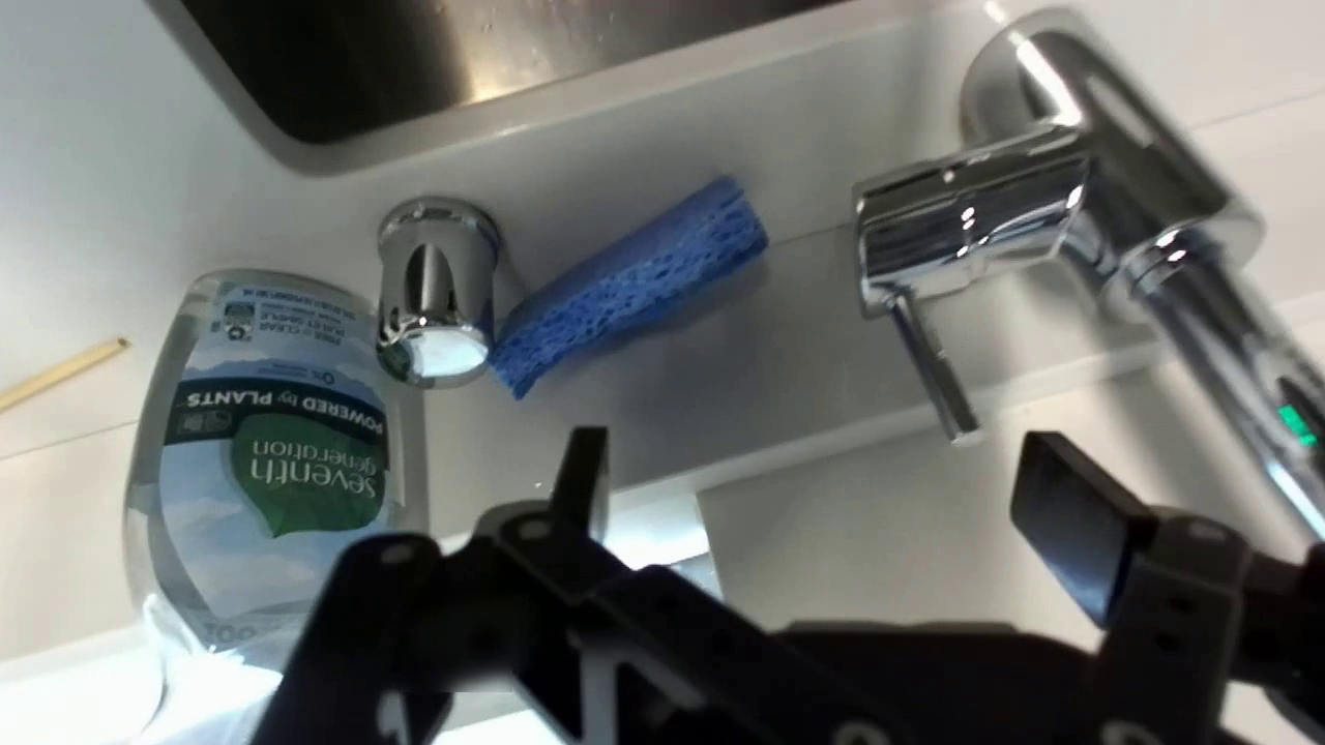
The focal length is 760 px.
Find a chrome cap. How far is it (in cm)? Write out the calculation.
Position in the image: (439, 290)
Edges: (438, 387), (442, 198)
Apparent size = sqrt((442 - 438)^2 + (387 - 198)^2) = 189 px
Real size ≈ 7.3 cm
Depth = focal length * real size / apparent size = 760 * 7.3 / 189 = 29.4 cm
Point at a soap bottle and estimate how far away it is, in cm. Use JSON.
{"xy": [280, 445], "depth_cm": 25.9}
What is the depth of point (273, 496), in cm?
24.7
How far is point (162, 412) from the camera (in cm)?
25.5
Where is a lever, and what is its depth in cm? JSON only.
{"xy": [938, 367], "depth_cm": 24.4}
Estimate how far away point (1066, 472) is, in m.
0.139
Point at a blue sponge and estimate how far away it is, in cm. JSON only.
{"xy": [632, 287], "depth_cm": 26.8}
